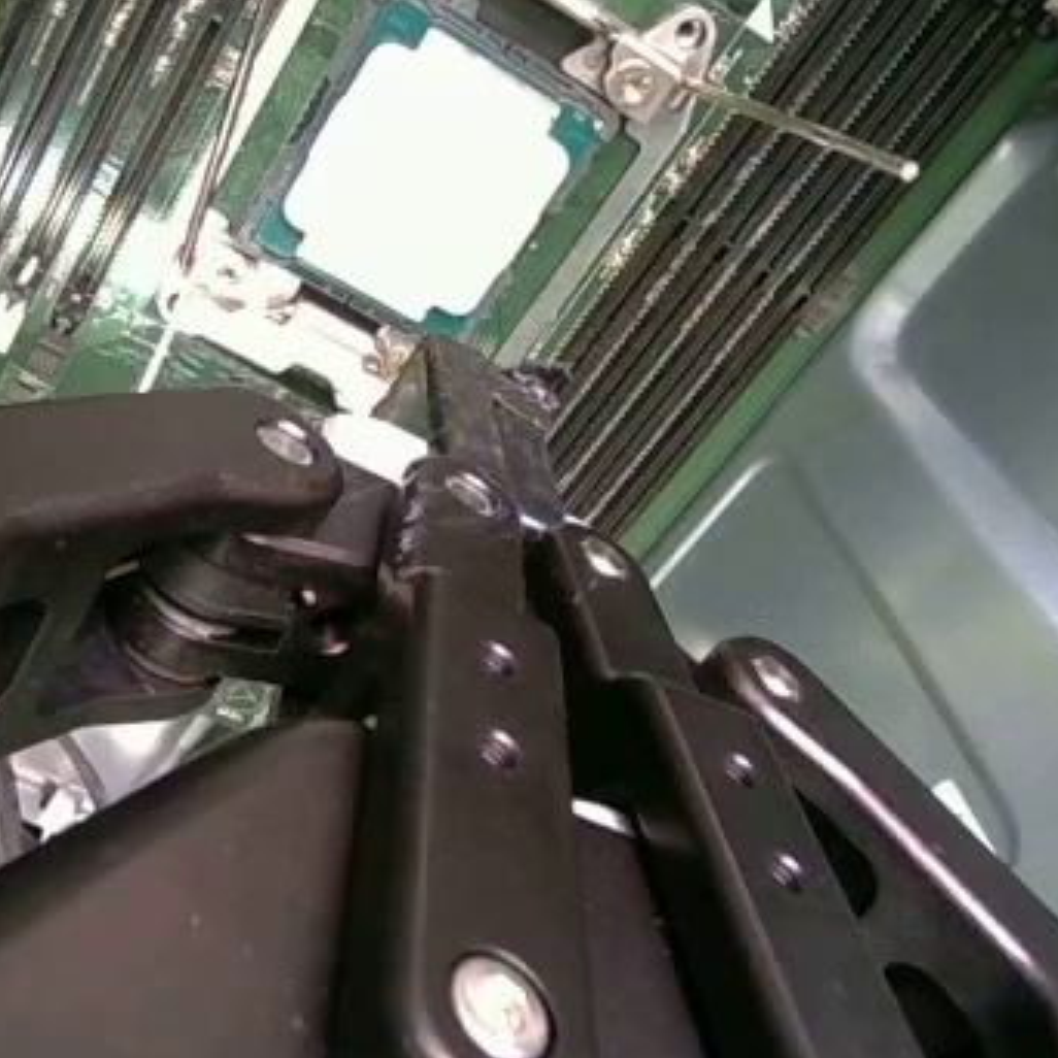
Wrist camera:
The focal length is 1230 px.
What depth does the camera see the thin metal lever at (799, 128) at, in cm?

22.1 centimetres

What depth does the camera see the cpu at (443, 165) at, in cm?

22.5 centimetres

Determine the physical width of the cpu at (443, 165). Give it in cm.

4.3 centimetres

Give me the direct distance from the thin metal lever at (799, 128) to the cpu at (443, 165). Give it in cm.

6.5 centimetres

